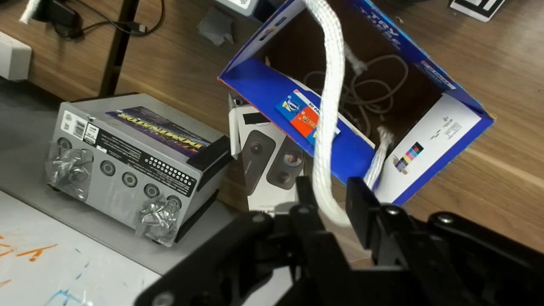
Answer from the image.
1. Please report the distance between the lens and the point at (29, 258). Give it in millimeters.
approximately 399 millimeters
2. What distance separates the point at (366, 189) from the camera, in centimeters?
approximately 15.1 centimeters
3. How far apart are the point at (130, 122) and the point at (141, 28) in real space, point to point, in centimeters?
approximately 23.5 centimeters
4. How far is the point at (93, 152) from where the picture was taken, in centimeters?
approximately 45.9 centimeters
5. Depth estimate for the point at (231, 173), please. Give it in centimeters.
approximately 65.5 centimeters
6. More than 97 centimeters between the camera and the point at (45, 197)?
no
